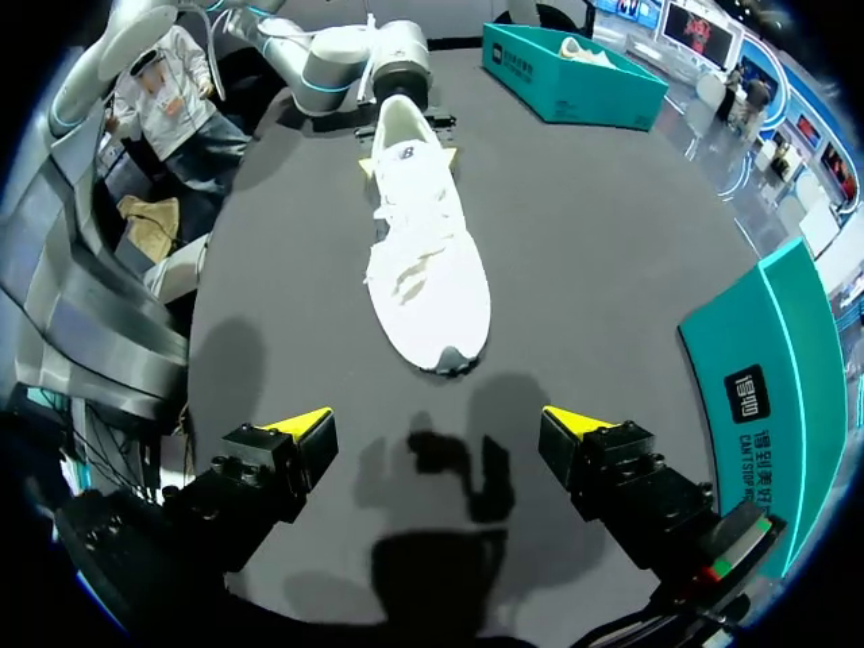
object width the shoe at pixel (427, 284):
8.3 cm
